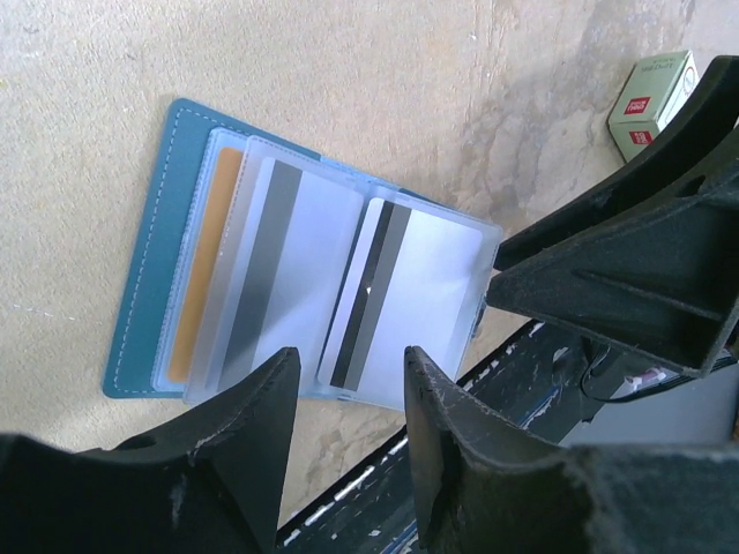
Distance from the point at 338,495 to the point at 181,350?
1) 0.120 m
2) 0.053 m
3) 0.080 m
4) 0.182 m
1
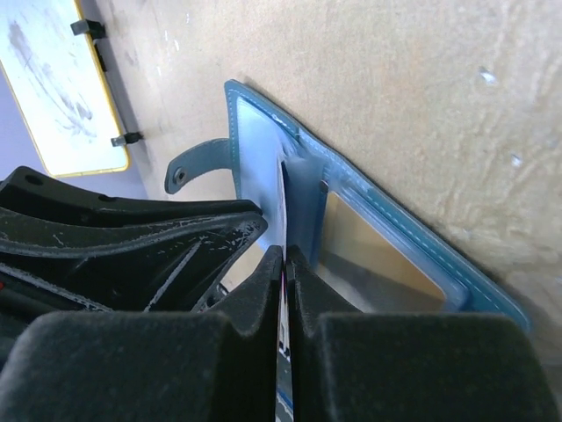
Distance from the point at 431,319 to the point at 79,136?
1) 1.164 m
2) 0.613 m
2
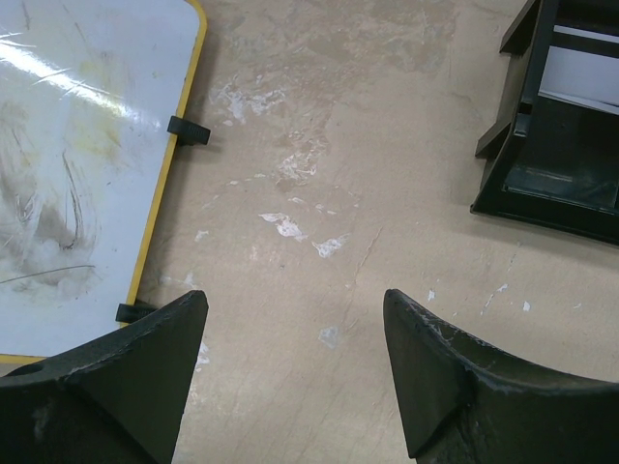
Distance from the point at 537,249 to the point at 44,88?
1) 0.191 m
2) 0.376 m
2
